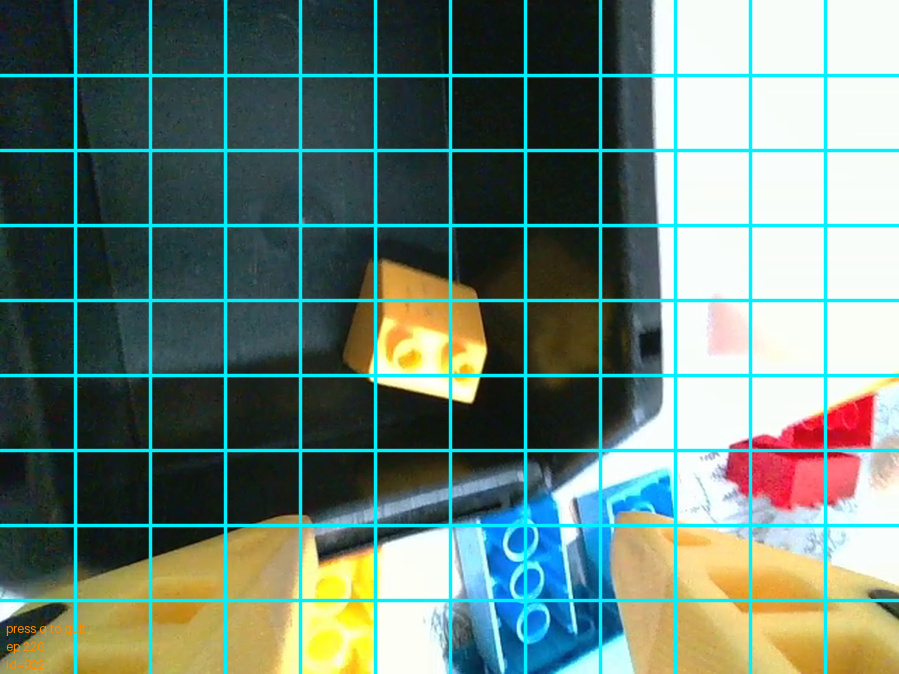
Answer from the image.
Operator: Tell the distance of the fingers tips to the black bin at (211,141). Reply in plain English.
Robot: The black bin at (211,141) lies roughly 11.9 cm from the fingertips.
